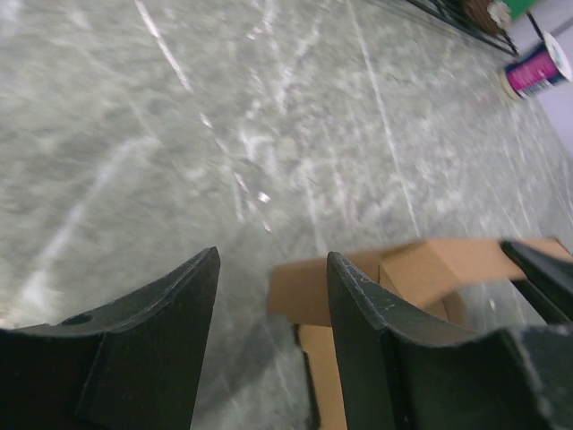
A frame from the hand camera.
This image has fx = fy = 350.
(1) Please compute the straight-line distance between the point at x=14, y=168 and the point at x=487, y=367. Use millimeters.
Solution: 179
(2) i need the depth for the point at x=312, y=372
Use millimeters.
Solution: 192
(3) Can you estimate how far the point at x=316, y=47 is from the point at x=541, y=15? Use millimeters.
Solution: 509
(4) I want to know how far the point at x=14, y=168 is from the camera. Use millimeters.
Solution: 147
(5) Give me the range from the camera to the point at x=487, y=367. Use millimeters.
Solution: 37
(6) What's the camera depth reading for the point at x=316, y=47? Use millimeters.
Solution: 284
